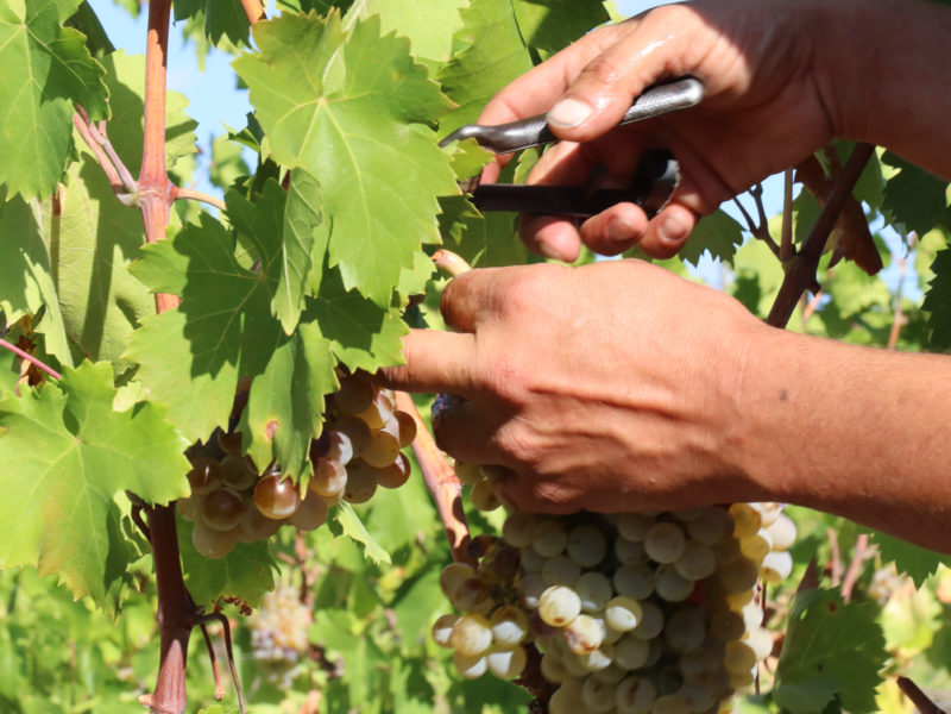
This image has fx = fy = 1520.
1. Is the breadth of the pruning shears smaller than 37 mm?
No
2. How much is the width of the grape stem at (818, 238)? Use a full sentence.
Measured across, the grape stem at (818, 238) comes to 9 mm.
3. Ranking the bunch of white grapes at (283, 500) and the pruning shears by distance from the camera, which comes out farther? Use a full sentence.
Checking the bunch of white grapes at (283, 500) against the pruning shears, the farther from the camera turns out to be the pruning shears.
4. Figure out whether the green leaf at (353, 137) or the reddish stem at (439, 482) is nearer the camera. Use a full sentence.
Depth-wise, of the reddish stem at (439, 482) and the green leaf at (353, 137), the nearer is the green leaf.
